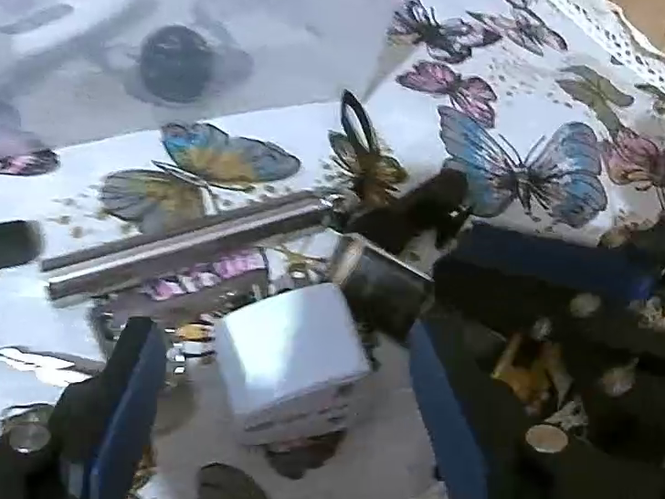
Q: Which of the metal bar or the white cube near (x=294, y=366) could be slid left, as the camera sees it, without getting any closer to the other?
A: the metal bar
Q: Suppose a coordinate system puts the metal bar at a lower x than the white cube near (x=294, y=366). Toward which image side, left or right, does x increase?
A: right
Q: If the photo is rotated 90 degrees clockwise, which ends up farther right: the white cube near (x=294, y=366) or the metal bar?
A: the metal bar
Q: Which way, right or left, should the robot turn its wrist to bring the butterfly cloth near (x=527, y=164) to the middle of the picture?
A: right
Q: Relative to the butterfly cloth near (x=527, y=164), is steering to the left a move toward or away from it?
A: away from
